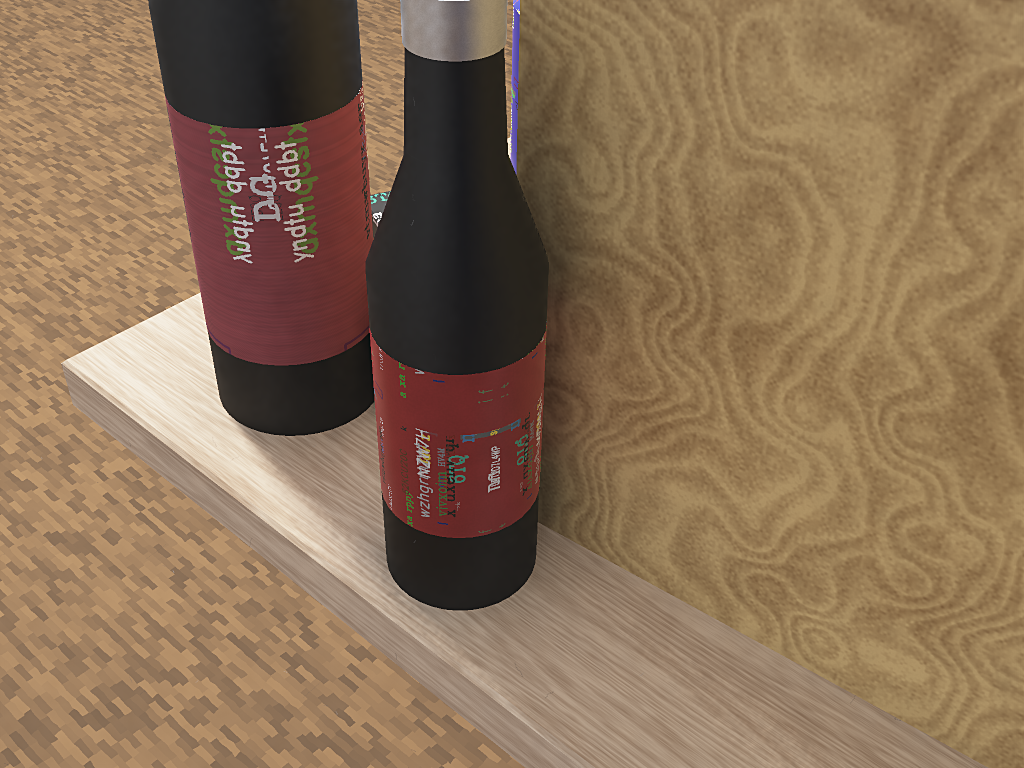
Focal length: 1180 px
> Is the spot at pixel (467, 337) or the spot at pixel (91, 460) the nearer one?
the spot at pixel (467, 337)
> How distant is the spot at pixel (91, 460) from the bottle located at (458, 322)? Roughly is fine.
around 133 centimetres
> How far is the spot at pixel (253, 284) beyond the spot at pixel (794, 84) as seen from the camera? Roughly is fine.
around 16 centimetres
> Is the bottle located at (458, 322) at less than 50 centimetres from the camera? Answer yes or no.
yes
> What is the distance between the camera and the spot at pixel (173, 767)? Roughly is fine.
around 122 centimetres
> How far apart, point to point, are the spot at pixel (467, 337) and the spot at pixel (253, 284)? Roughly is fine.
around 14 centimetres
